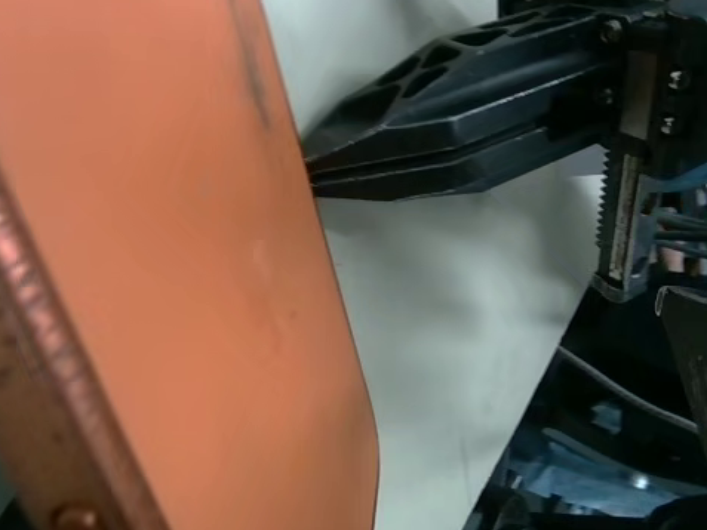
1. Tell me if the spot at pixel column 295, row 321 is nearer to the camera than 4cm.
no
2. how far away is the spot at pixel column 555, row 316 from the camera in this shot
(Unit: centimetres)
21.1cm
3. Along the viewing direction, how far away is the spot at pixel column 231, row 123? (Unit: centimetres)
7.0cm
